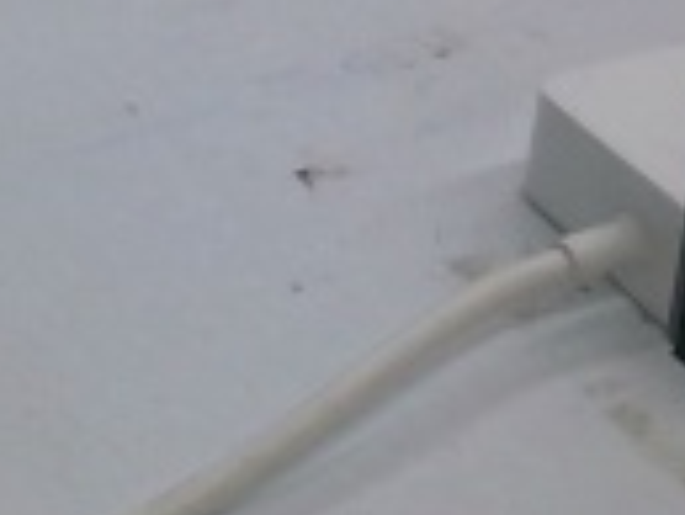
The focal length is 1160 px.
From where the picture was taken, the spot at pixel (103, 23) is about 36cm away.
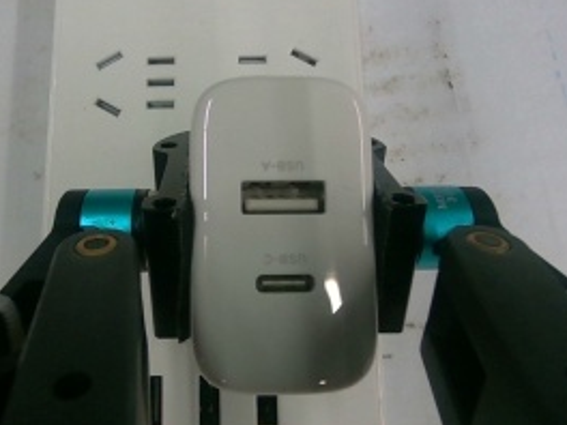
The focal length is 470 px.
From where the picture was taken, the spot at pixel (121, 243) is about 8cm away.
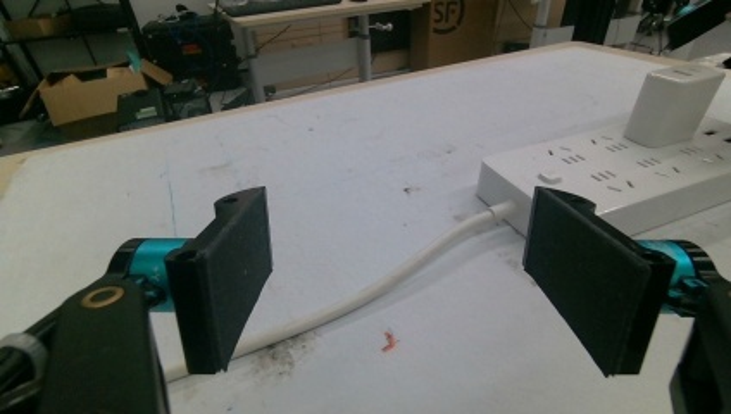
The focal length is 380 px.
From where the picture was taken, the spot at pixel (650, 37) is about 249cm away.
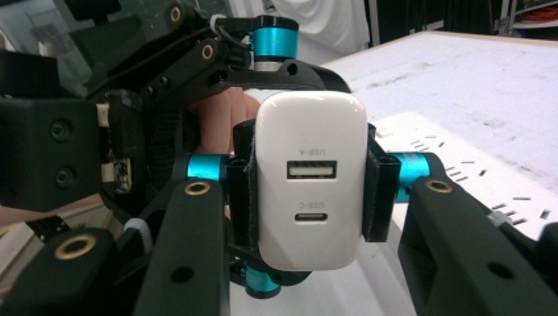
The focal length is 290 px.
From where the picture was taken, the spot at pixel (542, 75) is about 33cm away.
